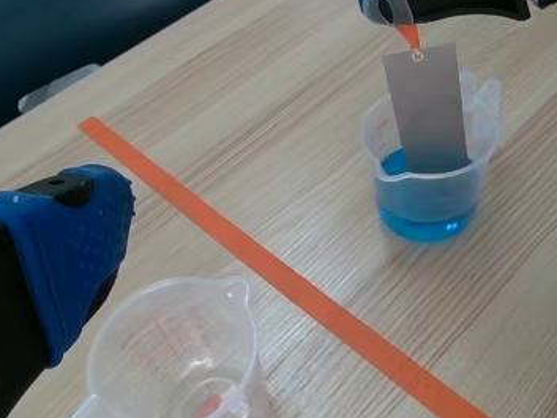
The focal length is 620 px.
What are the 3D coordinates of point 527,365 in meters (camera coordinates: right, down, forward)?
(0.158, 0.099, 0.382)

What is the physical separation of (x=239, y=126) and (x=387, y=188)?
0.643 ft

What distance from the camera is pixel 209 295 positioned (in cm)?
35.8

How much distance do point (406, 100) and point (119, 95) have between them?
13.17 inches

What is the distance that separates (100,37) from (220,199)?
0.349 meters

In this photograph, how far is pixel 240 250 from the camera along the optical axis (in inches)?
18.82

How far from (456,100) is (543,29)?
0.285 metres

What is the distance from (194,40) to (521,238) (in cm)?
40.8

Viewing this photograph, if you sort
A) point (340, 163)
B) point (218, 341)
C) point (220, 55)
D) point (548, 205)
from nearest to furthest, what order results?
point (218, 341), point (548, 205), point (340, 163), point (220, 55)

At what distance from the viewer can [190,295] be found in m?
0.361

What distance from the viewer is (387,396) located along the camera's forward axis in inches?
15.13

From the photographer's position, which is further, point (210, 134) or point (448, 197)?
point (210, 134)

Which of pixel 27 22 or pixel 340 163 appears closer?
pixel 340 163

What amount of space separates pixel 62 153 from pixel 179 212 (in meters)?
0.146

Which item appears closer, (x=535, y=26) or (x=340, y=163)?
(x=340, y=163)

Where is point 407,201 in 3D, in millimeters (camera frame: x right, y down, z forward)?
(88, -5, 419)

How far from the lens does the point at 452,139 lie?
415mm

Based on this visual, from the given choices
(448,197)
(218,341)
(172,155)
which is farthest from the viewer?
(172,155)

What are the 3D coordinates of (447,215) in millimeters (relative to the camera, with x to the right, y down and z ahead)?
(117, 4, 425)

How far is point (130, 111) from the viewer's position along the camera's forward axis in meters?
0.610

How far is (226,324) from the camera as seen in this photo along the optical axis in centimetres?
36.9

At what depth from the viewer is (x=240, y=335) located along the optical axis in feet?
1.185

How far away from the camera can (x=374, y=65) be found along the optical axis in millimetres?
604
